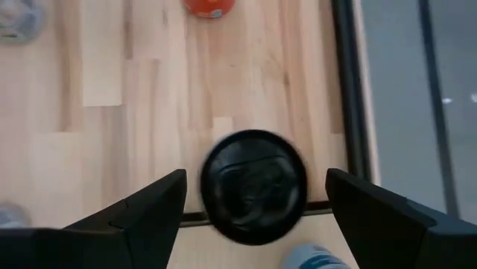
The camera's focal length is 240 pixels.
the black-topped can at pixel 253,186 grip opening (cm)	11.3
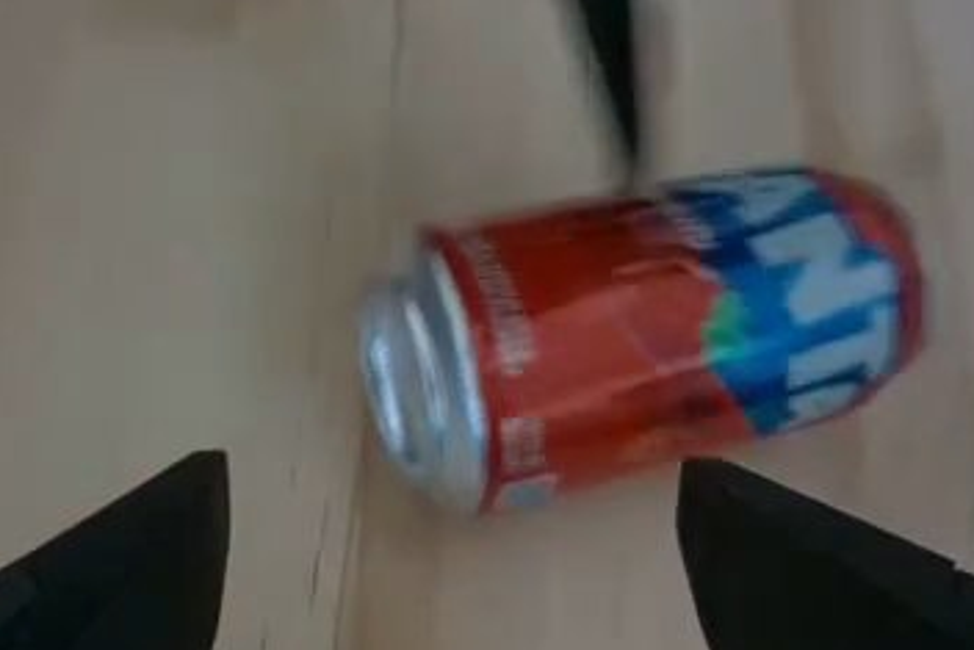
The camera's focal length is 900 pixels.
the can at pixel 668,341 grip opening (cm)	5.4
